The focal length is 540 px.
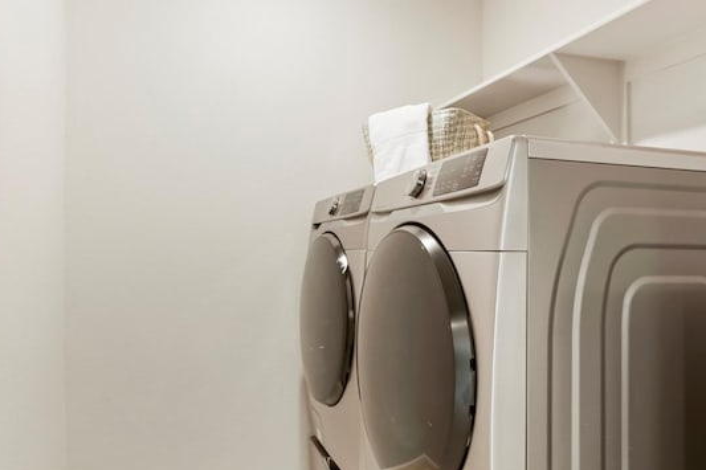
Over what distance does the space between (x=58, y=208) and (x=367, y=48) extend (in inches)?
57.0

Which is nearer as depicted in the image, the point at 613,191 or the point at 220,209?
the point at 613,191

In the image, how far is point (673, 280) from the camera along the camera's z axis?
105 centimetres

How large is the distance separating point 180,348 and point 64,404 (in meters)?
0.45

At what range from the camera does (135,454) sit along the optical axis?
2.10m

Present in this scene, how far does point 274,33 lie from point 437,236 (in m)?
1.61

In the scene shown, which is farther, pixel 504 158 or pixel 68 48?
pixel 68 48

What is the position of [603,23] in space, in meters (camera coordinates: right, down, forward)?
(0.68, -0.57, 1.48)

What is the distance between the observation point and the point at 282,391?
2.30 m

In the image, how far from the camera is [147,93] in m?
2.15

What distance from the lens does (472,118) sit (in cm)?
173

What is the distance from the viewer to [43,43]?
154 centimetres

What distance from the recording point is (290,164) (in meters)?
2.34

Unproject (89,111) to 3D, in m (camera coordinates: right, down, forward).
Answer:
(-1.01, -0.47, 2.07)

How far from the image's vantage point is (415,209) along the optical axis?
1183 mm

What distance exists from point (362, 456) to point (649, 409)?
2.41 ft

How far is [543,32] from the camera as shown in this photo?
2194mm

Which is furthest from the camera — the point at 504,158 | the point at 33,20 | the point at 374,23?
the point at 374,23

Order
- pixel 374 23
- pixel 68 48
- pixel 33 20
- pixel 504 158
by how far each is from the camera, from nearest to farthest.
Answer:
pixel 504 158
pixel 33 20
pixel 68 48
pixel 374 23

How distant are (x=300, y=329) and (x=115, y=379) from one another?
2.41 feet

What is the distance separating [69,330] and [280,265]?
0.84 meters

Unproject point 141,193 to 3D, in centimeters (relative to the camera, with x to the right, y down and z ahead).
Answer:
(-84, -16, 213)

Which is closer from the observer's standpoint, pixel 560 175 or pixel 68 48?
pixel 560 175
